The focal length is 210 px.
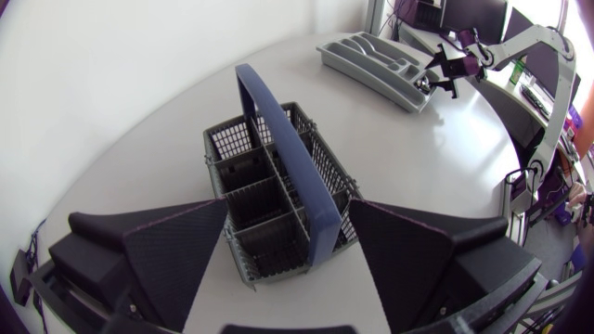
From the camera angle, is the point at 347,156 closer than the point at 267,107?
No

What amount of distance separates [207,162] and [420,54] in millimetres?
948

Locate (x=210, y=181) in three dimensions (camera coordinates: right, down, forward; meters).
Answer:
(-0.146, 0.056, 0.373)

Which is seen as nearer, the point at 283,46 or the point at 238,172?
the point at 238,172

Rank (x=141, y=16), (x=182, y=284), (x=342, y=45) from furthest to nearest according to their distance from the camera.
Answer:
(x=342, y=45) > (x=141, y=16) > (x=182, y=284)

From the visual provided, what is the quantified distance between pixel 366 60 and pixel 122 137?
74.4 cm

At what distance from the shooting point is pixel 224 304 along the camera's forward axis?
23.9 cm

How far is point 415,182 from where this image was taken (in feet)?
1.168

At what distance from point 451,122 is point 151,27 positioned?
0.845 m

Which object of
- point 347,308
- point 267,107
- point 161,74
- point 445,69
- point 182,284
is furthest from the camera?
point 161,74

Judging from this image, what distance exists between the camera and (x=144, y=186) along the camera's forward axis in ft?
1.203

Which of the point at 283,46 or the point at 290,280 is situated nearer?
the point at 290,280

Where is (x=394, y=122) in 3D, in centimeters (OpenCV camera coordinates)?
(25.5, -6.8, 45.6)

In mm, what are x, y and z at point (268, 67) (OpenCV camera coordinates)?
(-61, -262, 618)

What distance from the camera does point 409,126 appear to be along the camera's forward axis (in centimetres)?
44.8

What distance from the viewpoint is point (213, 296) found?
0.246m

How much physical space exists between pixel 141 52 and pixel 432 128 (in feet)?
2.535

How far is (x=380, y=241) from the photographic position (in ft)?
0.258

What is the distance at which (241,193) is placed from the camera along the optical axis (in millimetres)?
246

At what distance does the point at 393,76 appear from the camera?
52.2 centimetres

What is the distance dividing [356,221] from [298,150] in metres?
0.061

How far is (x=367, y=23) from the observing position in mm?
801

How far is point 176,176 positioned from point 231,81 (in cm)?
32.8
